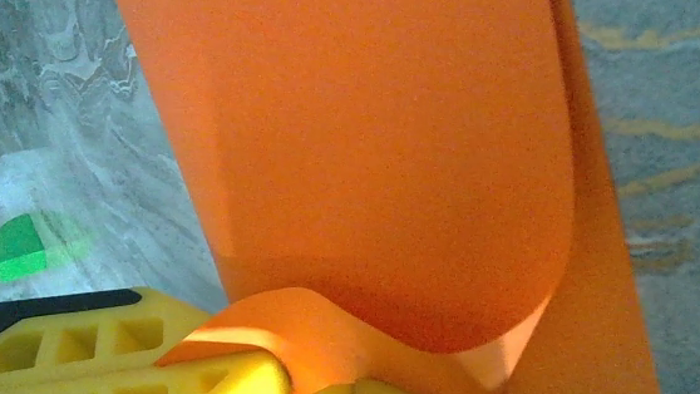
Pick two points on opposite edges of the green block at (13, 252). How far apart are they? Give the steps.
Real size ≈ 3.9 cm
Edge pixels: (3, 223), (22, 278)
Size in the image = √((22 − 3)² + (278 − 223)²) = 58 px
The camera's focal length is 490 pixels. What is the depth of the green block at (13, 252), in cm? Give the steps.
Distance from the camera = focal length × real size ÷ size in the image = 490 × 3.9 ÷ 58 = 32.9 cm
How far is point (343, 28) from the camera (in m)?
0.07
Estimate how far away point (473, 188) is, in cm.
6.4
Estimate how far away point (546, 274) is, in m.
0.06
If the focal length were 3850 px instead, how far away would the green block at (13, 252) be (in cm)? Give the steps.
Distance from the camera = focal length × real size ÷ size in the image = 3850 × 3.9 ÷ 58 = 258.9 cm
